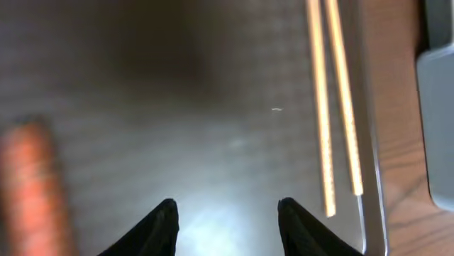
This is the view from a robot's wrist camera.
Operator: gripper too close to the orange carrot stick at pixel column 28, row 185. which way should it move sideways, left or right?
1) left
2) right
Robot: 2
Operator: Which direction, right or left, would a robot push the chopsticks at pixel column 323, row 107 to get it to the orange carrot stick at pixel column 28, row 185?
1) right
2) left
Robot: 2
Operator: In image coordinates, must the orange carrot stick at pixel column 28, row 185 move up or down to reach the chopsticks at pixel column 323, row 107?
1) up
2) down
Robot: 1
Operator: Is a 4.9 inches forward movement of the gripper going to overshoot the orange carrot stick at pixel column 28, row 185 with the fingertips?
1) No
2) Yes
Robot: 2
